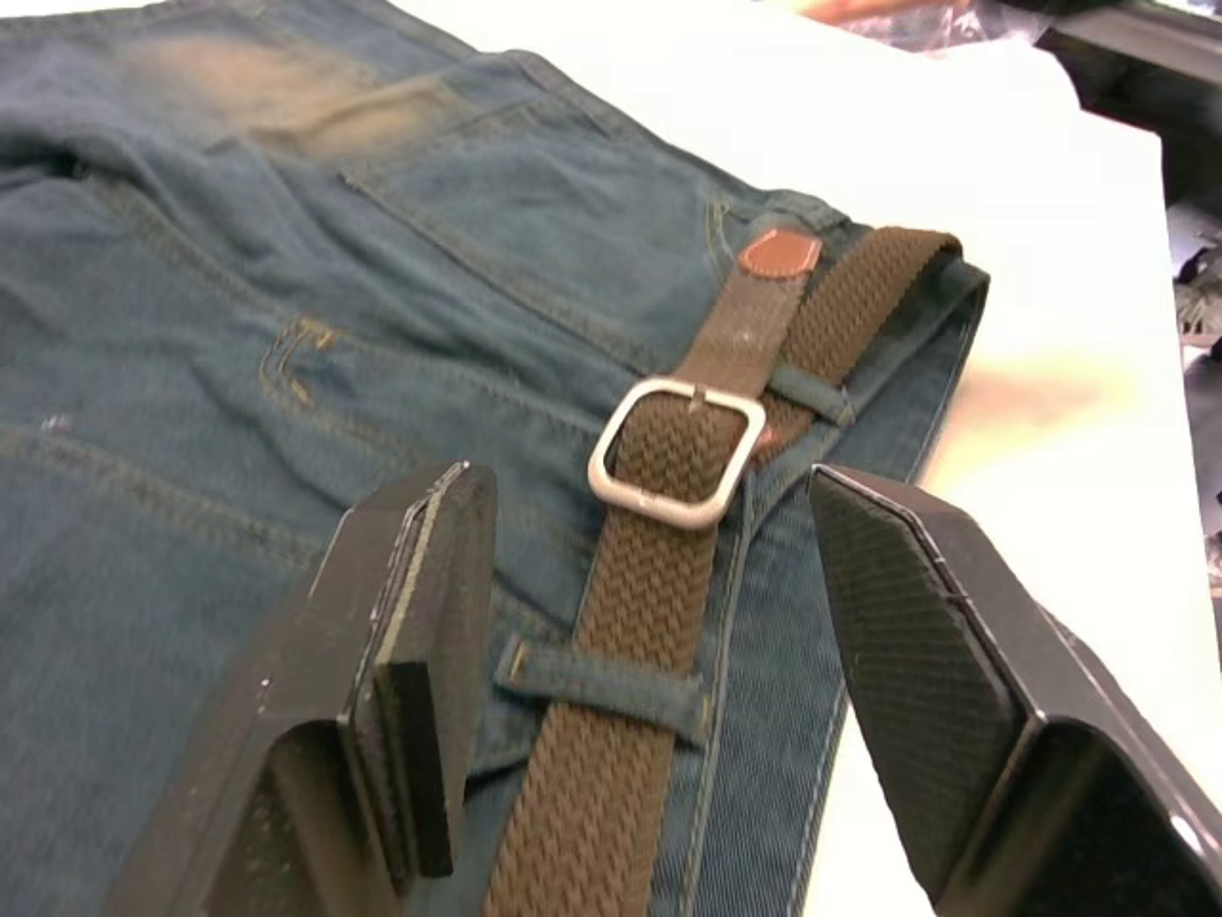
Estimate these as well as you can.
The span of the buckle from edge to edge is 0.04 m.
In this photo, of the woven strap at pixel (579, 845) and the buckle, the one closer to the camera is the woven strap.
